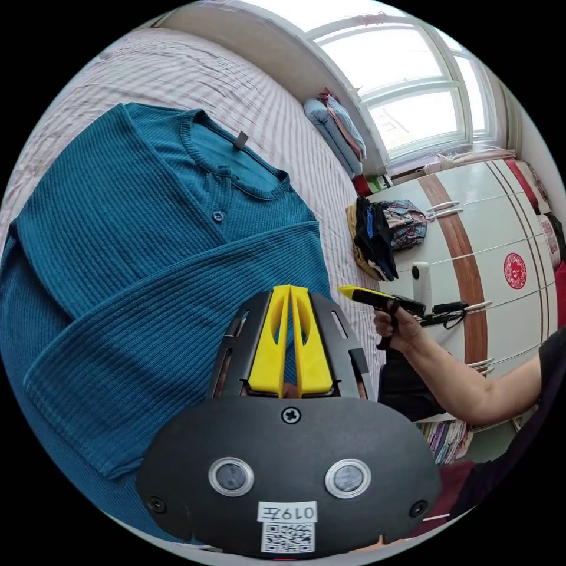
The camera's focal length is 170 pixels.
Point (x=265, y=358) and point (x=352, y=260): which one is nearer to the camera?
point (x=265, y=358)
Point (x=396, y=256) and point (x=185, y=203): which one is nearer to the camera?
point (x=185, y=203)
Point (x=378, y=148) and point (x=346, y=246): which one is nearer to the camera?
point (x=346, y=246)
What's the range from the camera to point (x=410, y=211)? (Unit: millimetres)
1286
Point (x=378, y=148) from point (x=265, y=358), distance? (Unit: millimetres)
2308
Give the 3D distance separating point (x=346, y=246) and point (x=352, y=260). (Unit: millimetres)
66
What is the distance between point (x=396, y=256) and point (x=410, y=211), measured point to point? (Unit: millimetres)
497
